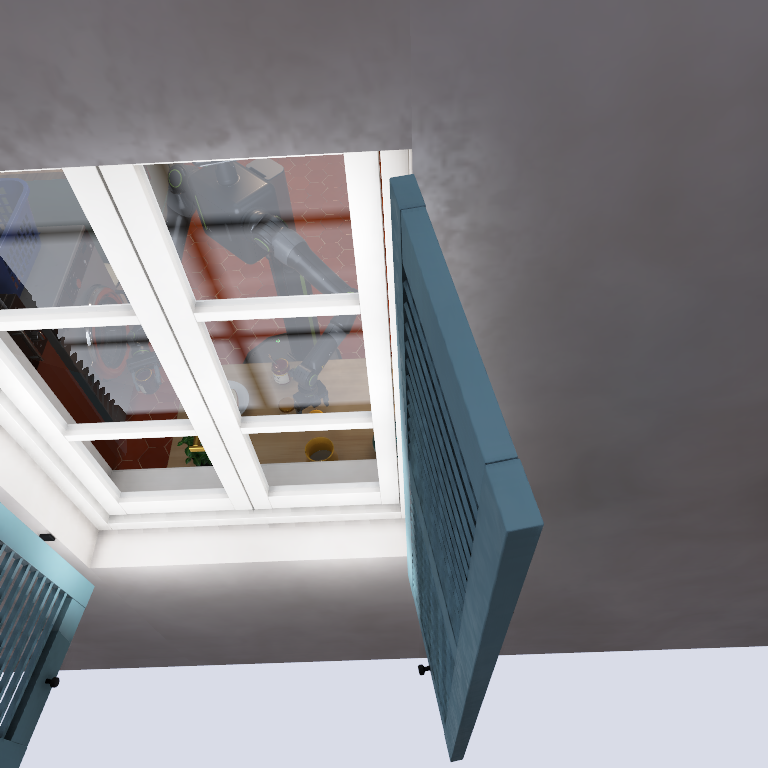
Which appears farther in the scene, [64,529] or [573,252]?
[64,529]

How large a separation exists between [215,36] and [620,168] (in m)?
0.495

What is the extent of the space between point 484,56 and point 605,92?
0.481ft

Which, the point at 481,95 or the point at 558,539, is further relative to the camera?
the point at 558,539

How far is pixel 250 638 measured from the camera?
2377mm

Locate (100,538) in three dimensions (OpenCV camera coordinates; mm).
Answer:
(-799, 435, 1872)

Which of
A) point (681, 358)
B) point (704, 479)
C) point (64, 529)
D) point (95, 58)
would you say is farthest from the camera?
point (64, 529)

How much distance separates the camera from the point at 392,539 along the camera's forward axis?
1.829 metres

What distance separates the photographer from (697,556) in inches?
72.62

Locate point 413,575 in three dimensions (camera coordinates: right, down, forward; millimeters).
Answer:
(71, 464, 1608)

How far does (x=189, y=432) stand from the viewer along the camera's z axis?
153.1 centimetres

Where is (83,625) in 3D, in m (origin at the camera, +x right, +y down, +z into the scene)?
(-1.003, 0.806, 2.218)

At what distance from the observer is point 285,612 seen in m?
2.155

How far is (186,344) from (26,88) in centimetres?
60.7

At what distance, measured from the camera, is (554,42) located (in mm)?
696

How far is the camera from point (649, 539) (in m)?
1.743

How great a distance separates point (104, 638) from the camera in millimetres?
2340

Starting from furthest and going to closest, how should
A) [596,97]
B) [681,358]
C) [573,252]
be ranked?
[681,358], [573,252], [596,97]

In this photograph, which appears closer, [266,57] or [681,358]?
[266,57]

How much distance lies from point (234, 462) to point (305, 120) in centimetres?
104.9

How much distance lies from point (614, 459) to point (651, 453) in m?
0.075

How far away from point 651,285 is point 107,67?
771 millimetres

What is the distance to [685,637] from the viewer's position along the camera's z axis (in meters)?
2.483
